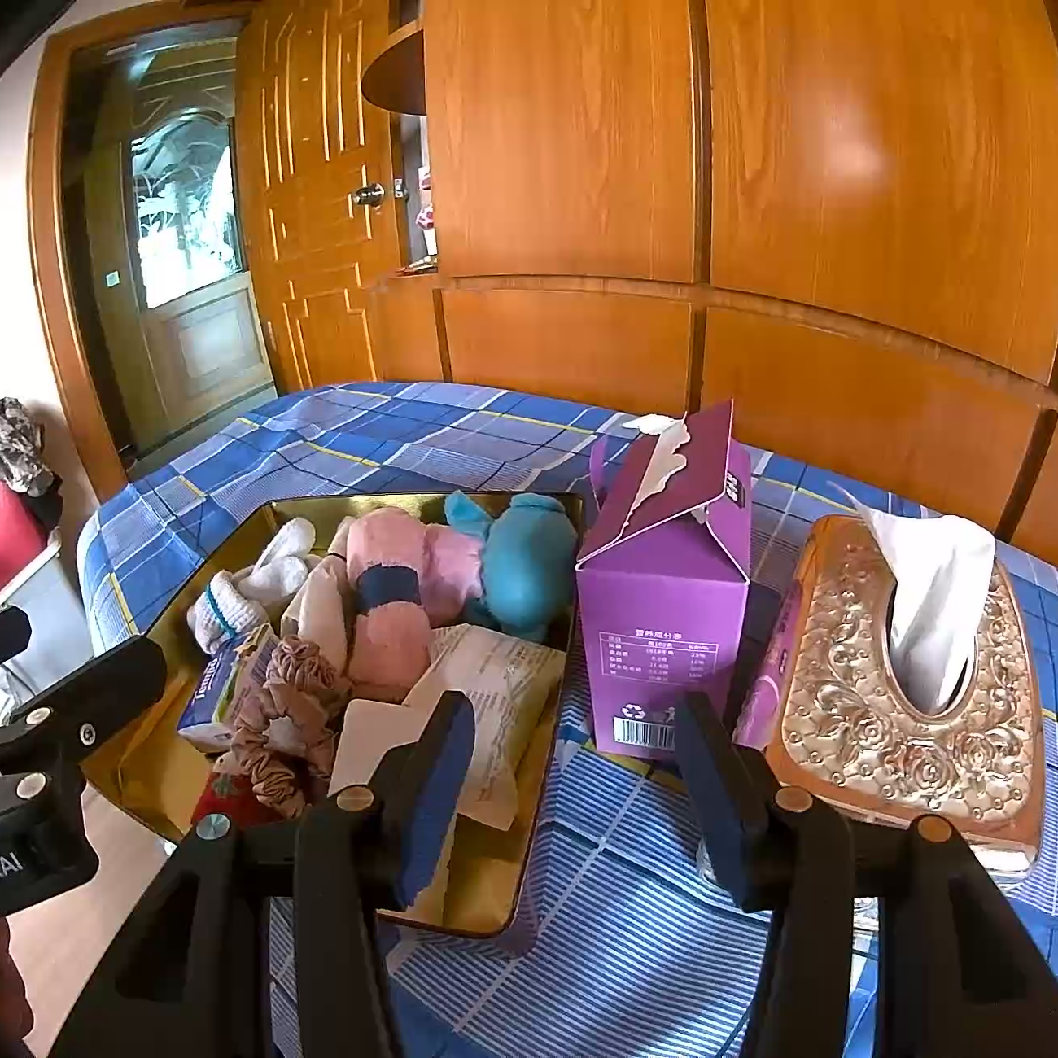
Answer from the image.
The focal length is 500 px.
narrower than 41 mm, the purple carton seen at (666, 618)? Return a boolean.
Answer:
False
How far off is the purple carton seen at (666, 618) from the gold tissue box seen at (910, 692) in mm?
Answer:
92 mm
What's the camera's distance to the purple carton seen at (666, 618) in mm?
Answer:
173 mm
